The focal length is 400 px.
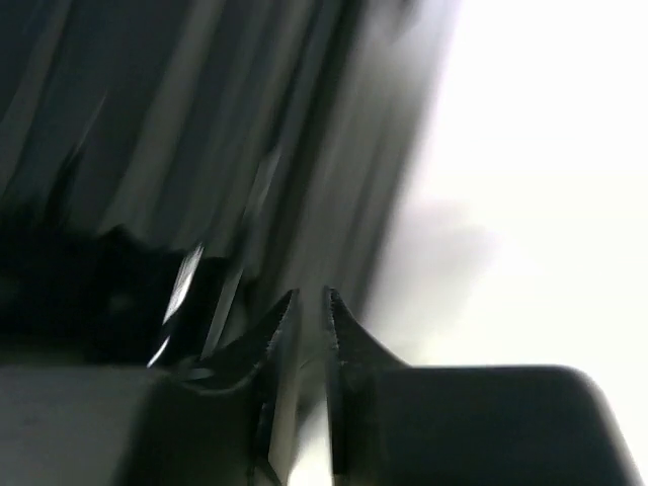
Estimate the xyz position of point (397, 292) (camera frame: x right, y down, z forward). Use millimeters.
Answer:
(44, 29, 248)

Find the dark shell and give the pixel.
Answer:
(203, 122)

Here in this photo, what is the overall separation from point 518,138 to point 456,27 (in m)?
0.10

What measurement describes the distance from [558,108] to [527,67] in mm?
35

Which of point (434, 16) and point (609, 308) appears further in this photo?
point (434, 16)

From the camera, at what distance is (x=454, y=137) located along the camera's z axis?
0.827 ft

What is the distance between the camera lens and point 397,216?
0.26m

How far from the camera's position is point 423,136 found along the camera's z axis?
263 mm

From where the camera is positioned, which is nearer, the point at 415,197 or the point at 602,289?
the point at 602,289

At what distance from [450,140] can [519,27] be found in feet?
0.27

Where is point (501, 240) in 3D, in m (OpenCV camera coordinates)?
(0.098, -0.003, 0.223)

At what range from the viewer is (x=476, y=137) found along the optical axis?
9.63 inches

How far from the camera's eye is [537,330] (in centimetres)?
20.3

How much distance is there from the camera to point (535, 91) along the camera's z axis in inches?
9.15

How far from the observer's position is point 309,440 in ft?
0.83

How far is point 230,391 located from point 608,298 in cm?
19.5

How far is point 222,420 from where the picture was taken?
0.206ft
